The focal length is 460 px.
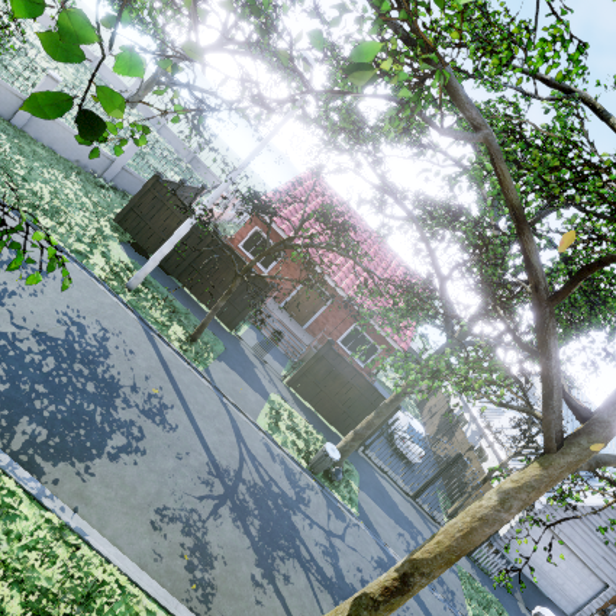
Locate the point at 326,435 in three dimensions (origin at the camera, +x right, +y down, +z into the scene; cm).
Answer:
(81, 493, 1809)

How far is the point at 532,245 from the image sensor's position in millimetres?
6298

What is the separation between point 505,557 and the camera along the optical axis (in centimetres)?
2104

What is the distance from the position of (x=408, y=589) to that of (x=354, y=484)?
35.3 feet

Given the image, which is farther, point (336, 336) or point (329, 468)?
point (336, 336)

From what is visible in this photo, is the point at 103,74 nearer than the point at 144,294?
No

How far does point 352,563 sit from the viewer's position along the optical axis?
42.3 feet

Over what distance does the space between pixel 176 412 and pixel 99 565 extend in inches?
188

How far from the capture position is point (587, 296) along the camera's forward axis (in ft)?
46.9

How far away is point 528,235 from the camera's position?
6.29 meters

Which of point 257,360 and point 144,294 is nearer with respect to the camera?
point 144,294

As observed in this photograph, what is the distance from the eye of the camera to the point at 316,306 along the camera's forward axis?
24.0 metres

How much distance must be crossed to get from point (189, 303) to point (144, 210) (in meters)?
3.98

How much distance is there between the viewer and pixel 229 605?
887cm

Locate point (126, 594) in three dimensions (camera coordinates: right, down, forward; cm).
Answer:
(-278, 447, 763)

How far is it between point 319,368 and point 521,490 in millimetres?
12813

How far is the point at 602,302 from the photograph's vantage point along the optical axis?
13974 millimetres

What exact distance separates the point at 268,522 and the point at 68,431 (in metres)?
5.13

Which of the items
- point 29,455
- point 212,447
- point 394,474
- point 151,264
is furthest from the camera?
point 394,474

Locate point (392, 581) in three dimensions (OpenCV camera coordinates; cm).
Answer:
(117, 373, 632)

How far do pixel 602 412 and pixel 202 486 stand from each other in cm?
837

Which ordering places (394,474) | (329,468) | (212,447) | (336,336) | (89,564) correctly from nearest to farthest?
(89,564), (212,447), (329,468), (394,474), (336,336)

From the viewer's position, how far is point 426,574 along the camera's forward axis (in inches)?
243
